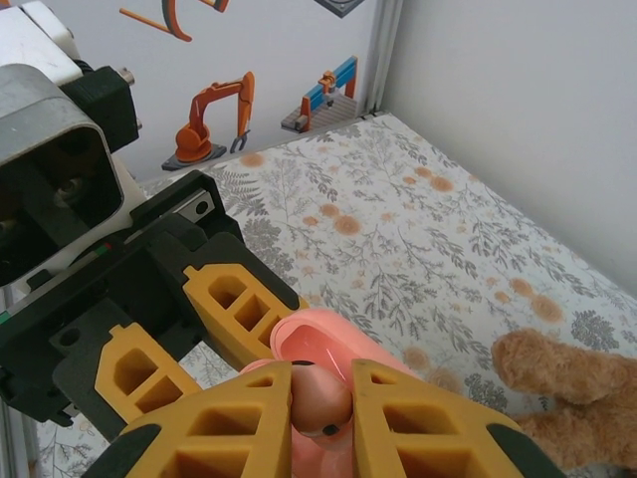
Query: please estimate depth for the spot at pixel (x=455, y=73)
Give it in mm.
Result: Roughly 716 mm from the viewpoint.
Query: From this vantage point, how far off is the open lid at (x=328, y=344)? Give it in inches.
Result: It's roughly 4.1 in from the lens.
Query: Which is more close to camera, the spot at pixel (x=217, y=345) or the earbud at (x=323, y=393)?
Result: Pretty sure it's the earbud at (x=323, y=393).
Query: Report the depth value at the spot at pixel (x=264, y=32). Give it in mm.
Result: I'd estimate 651 mm.
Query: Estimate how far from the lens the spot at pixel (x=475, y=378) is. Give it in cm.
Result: Around 44.5 cm.
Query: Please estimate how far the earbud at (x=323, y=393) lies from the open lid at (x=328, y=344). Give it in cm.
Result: About 1.8 cm, straight-line.
